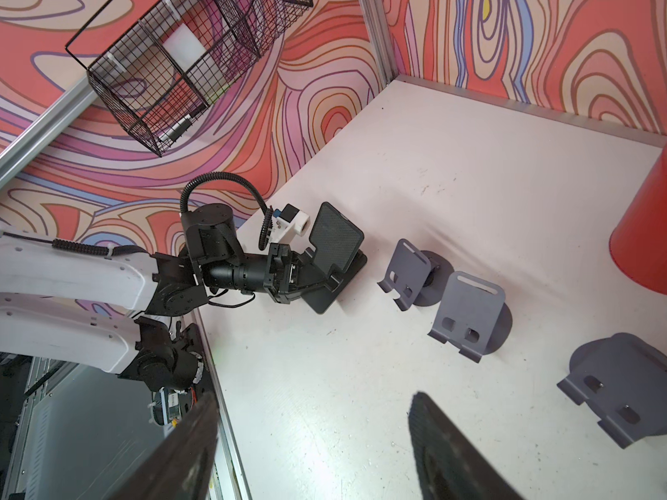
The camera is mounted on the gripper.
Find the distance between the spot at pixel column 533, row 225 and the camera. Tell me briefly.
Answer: Roughly 0.416 metres from the viewpoint.
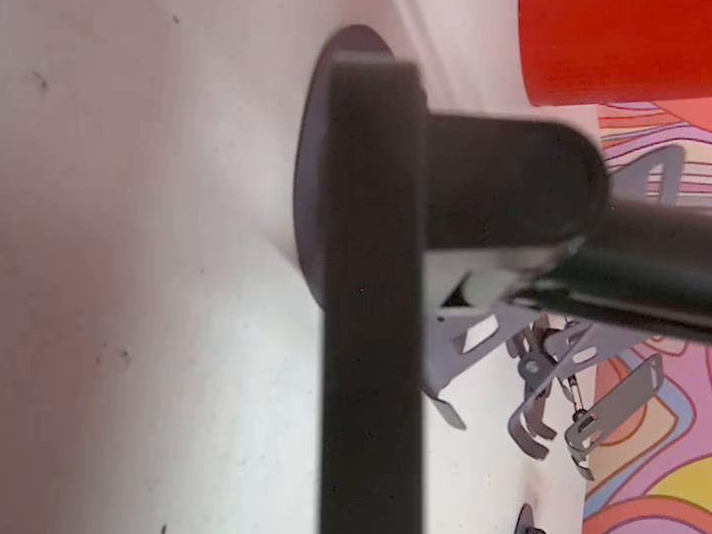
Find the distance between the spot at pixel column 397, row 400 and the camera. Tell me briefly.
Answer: Roughly 0.061 metres from the viewpoint.
